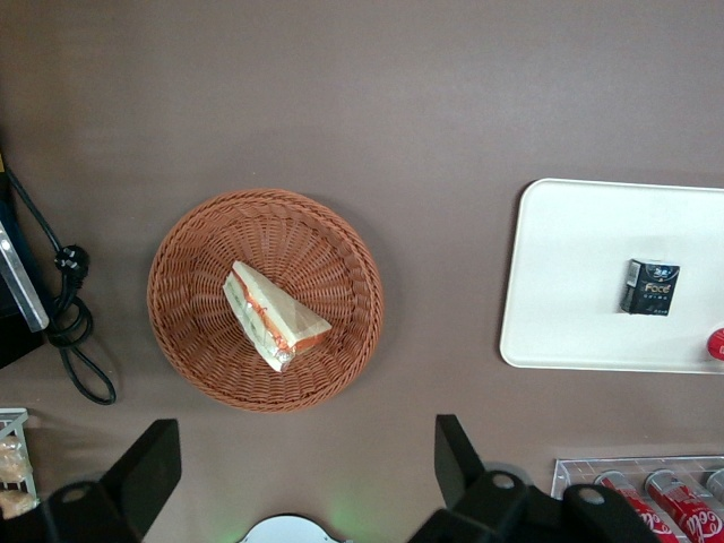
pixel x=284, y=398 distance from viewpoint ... 59.5 cm.
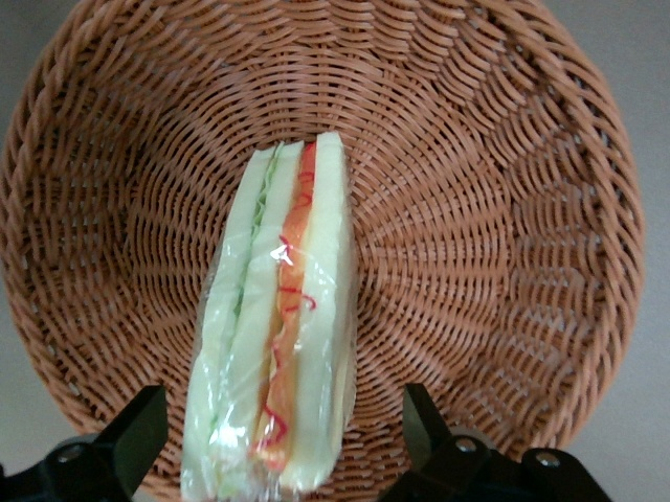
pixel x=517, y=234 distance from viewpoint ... 21.0 cm.
